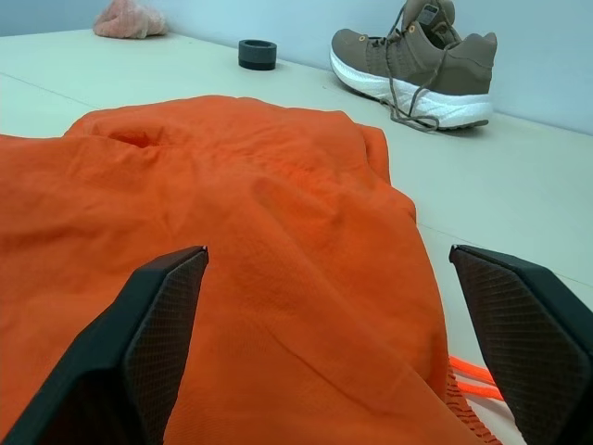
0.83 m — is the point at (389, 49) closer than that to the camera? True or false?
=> true
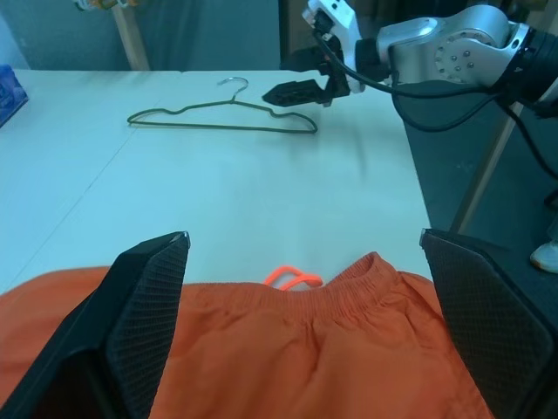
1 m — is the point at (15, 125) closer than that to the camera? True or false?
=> true
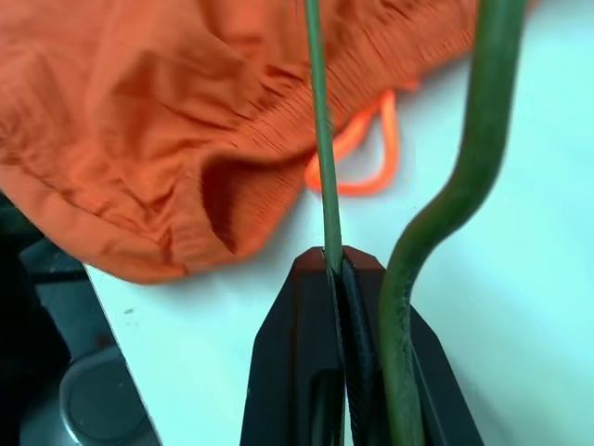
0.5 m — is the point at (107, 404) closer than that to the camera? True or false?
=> true
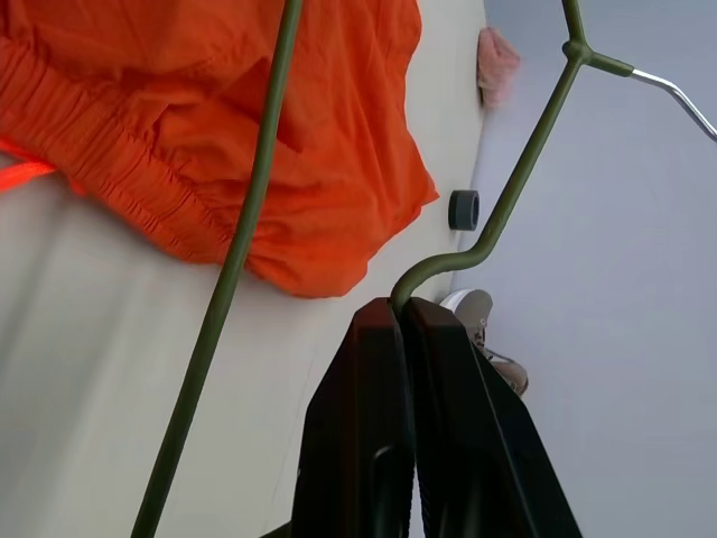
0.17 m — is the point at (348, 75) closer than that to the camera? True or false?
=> false
